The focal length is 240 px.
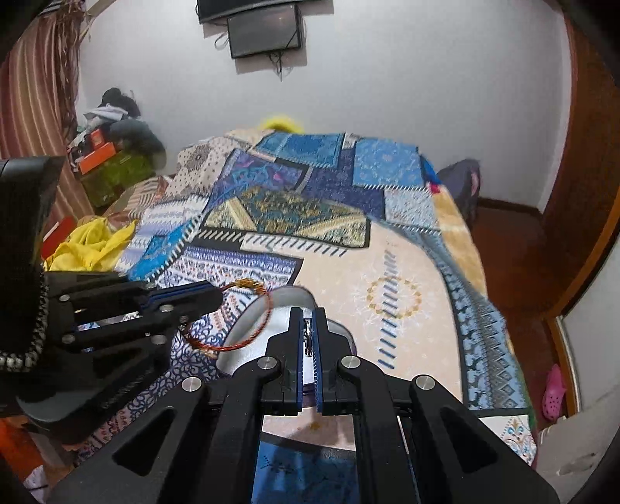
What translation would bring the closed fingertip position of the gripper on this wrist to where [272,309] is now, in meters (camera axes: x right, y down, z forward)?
(-0.026, 0.009, 0.071)

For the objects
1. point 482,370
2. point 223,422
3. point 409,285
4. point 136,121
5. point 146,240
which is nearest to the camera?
point 223,422

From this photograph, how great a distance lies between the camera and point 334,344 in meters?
0.091

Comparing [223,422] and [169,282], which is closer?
[223,422]

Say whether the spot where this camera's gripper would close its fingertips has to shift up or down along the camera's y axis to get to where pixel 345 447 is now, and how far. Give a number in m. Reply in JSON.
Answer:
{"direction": "down", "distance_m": 0.085}

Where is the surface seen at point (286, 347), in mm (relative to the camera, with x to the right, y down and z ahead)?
(-6, 36, 91)

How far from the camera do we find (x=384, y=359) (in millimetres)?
165

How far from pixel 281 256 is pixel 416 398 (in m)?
0.236

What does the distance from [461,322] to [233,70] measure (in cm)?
152.4

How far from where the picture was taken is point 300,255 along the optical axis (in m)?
0.282

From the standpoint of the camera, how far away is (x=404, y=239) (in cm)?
30.5

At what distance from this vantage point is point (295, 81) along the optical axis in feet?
3.503

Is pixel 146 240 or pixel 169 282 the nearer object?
pixel 169 282

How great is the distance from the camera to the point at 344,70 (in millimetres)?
978

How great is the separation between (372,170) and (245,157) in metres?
0.336

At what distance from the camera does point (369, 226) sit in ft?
1.041

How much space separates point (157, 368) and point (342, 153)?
70.2 centimetres

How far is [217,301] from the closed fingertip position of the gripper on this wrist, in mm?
66

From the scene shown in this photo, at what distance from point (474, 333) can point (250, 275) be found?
0.790 feet

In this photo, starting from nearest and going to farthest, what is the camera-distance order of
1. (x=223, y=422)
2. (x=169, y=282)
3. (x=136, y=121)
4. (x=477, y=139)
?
(x=223, y=422)
(x=169, y=282)
(x=477, y=139)
(x=136, y=121)

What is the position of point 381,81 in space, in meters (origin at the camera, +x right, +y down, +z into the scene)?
(0.425, -0.941, 0.984)

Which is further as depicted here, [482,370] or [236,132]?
[236,132]

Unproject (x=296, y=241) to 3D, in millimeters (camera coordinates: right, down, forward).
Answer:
(-7, -18, 294)

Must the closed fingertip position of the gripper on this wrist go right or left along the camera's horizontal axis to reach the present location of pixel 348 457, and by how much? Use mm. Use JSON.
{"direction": "right", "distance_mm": 28}

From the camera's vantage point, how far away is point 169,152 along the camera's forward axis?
1448mm

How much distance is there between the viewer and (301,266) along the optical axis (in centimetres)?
27.1

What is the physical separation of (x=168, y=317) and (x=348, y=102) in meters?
1.372
